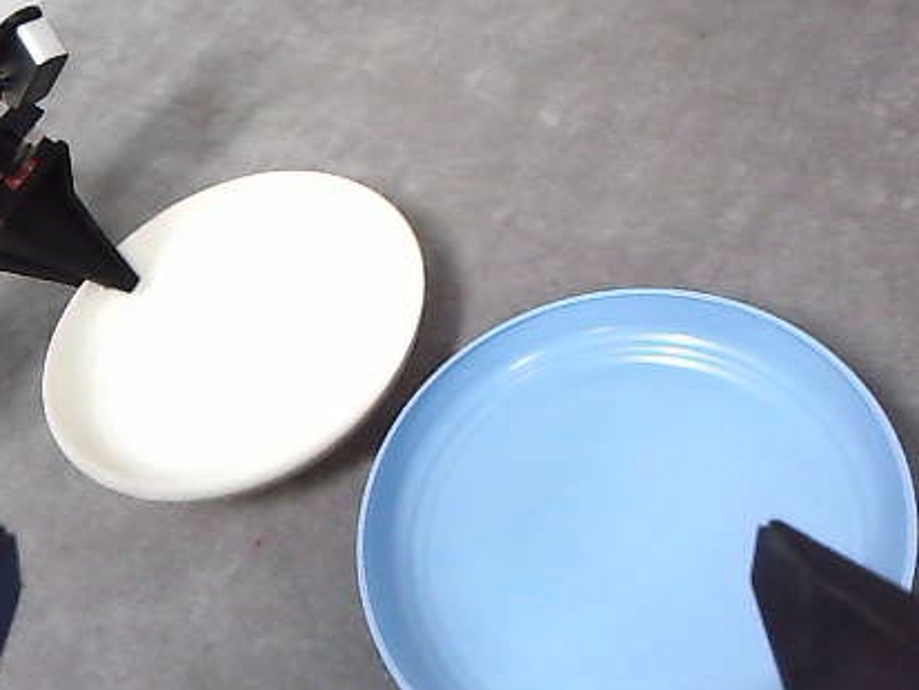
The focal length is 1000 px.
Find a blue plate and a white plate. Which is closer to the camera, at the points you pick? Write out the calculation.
Blue plate: at (577, 484), depth ≈ 39.4 cm
White plate: at (201, 383), depth ≈ 49.3 cm
Compare the depths: 39.4 < 49.3
Closer: blue plate
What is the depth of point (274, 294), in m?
0.51
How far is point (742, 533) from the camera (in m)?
0.36
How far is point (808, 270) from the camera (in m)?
0.42
